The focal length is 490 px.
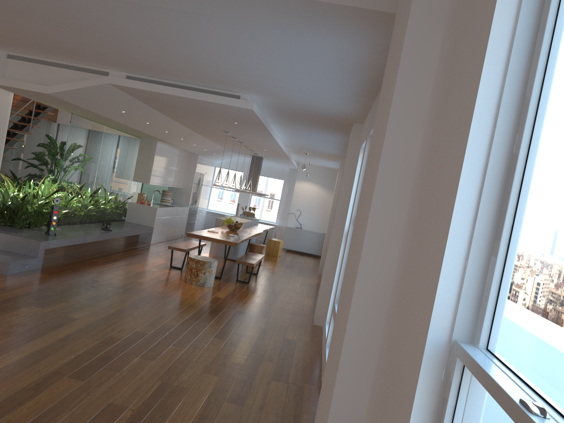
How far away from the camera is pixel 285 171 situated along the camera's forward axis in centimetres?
1569

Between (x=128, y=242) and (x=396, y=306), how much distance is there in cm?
950

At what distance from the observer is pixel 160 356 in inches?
169

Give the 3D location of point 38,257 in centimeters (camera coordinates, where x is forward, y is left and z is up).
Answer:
(654, 326, -62)

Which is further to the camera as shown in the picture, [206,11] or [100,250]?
[100,250]

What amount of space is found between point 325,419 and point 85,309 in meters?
4.03

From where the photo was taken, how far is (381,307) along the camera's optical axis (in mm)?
1726

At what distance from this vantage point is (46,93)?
598cm

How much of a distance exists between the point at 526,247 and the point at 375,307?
2.73ft

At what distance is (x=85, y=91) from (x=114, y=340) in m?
3.27

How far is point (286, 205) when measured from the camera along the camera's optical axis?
15.6m

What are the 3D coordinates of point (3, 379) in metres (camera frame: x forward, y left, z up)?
(3.31, 1.89, -1.14)

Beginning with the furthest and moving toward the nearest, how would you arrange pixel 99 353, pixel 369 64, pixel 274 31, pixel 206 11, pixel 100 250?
pixel 100 250, pixel 99 353, pixel 369 64, pixel 274 31, pixel 206 11

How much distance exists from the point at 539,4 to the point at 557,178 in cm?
44

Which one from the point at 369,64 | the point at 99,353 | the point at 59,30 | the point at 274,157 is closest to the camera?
the point at 369,64

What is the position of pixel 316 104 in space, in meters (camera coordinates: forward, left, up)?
(5.64, -0.40, 1.24)

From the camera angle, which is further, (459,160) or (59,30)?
(59,30)

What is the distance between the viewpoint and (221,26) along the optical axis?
3.54m

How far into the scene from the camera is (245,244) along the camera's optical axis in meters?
12.2

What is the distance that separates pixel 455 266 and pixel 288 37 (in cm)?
276

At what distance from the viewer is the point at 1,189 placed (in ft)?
27.9

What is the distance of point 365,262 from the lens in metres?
1.73
